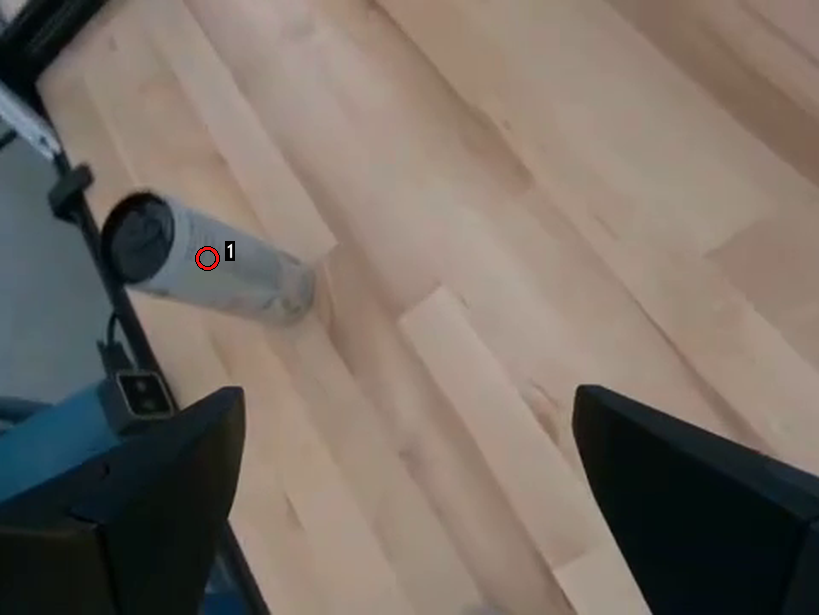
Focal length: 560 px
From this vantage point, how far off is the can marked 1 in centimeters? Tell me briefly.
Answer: Maybe 32.0 centimeters.
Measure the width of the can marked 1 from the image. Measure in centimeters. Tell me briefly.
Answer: It's about 5.1 centimeters across.
